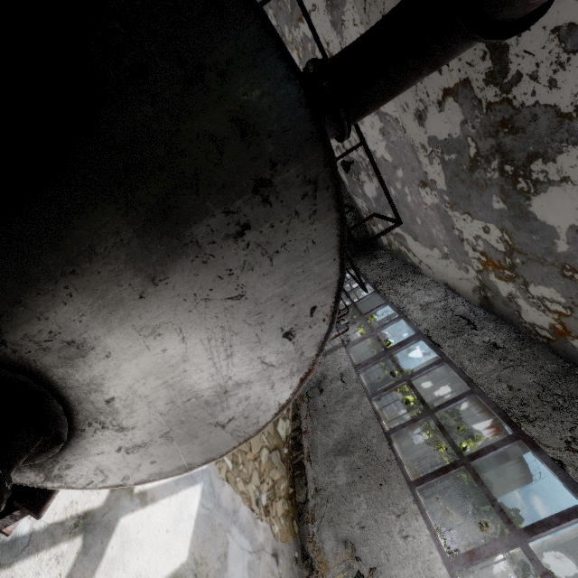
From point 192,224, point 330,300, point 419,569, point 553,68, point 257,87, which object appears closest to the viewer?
point 257,87

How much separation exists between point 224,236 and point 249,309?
1.58ft

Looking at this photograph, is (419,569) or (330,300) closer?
(330,300)

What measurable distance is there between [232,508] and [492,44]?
8063 millimetres

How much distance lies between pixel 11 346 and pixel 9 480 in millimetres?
763

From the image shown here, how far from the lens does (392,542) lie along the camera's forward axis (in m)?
5.30

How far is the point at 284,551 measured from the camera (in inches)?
218

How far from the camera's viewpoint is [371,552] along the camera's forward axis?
535 centimetres

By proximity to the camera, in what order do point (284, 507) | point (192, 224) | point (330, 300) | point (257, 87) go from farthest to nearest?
point (284, 507) > point (330, 300) > point (192, 224) > point (257, 87)

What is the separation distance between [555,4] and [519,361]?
6.55 meters

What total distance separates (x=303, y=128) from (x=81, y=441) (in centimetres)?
259

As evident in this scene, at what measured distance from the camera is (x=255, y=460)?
19.9ft

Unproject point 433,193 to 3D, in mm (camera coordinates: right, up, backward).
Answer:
(3836, 2537, -7695)

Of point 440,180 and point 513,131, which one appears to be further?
point 440,180

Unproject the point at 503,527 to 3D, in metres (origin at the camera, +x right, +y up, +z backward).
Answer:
(23.48, -26.15, -31.64)

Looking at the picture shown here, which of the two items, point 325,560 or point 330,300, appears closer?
point 330,300

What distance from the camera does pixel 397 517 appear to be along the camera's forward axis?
5.57m

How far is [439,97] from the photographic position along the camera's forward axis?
548 cm

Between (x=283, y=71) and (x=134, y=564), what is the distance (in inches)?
184

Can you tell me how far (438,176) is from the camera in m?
7.00

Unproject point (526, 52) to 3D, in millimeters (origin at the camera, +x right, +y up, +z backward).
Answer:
(2980, 2958, -3619)

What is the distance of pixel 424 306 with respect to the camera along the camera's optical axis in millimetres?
10289

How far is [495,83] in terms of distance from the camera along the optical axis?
4250 mm
